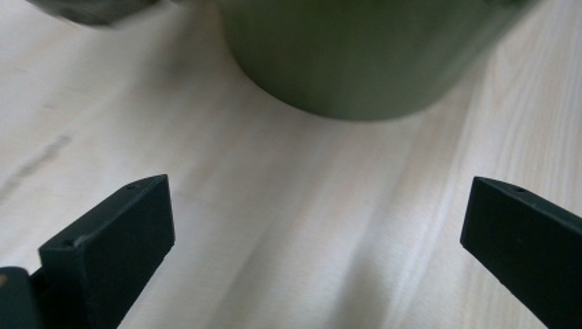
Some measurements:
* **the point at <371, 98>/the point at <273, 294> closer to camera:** the point at <273, 294>
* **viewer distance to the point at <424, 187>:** 15.3 centimetres
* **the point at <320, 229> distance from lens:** 13.9 centimetres
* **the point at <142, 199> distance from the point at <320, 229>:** 8.8 centimetres
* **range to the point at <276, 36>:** 13.3 centimetres
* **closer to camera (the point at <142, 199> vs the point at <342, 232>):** the point at <142, 199>
